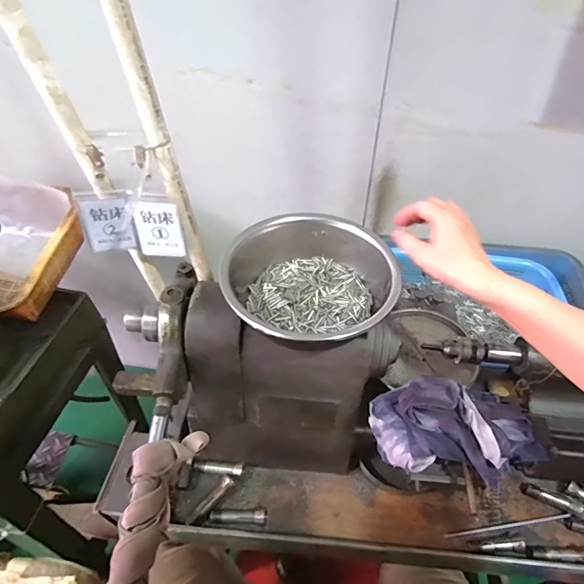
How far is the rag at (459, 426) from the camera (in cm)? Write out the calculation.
Edge pixels: (369, 417), (549, 454)
Real span ≈ 20.1 cm
Span in the image = √((549 − 369)² + (454 − 417)²) = 184 px
Focal length ≈ 430 px
Depth = focal length × real span / span in the image = 430 × 20.1 / 184 = 47.0 cm
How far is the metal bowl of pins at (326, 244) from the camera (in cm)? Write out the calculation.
Edge pixels: (218, 276), (402, 276)
Real span ≈ 19.5 cm
Span in the image = 402 − 218 = 184 px
Depth = focal length × real span / span in the image = 430 × 19.5 / 184 = 45.6 cm
